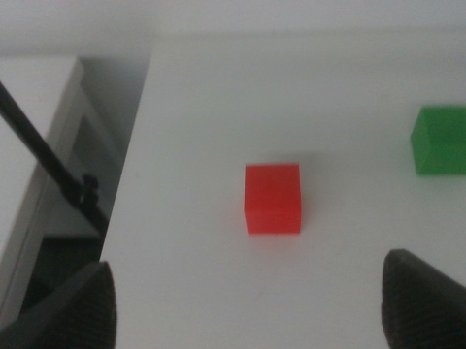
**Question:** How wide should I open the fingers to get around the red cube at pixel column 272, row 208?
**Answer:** I'd say 5 centimeters.

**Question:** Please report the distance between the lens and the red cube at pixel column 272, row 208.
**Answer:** Somewhere near 38 centimeters.

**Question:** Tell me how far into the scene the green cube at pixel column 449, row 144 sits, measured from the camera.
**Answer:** The green cube at pixel column 449, row 144 sits about 40 centimeters away.

